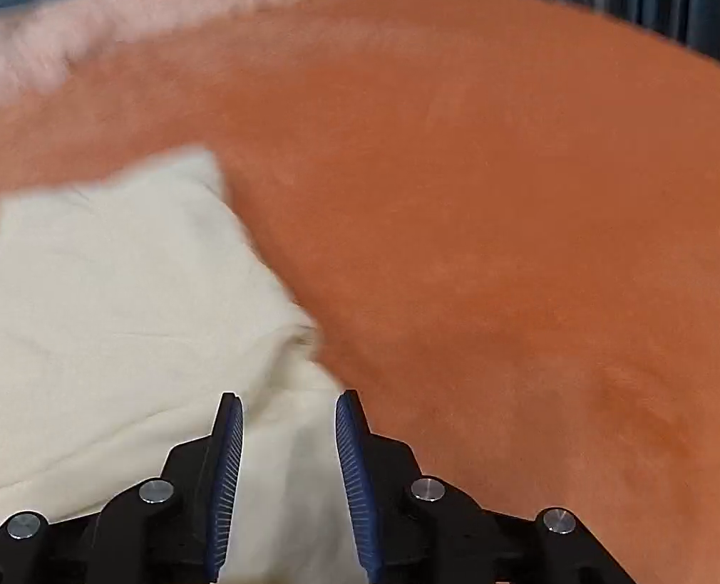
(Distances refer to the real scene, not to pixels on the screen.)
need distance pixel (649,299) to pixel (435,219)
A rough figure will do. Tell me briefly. It's about 13 centimetres.
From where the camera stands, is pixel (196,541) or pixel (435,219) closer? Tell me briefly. Pixel (196,541), by the look of it.
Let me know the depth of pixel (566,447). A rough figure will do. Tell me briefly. Roughly 15 centimetres.
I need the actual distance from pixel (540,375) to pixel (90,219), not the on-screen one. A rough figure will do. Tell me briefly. Estimated: 28 centimetres.
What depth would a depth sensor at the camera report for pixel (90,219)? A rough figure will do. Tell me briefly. 25 centimetres or so.
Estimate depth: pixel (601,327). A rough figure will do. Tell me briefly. 19 centimetres from the camera.
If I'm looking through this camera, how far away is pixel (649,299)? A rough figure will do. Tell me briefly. Close to 20 centimetres.
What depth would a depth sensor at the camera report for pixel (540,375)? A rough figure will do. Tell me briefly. It's 18 centimetres away.
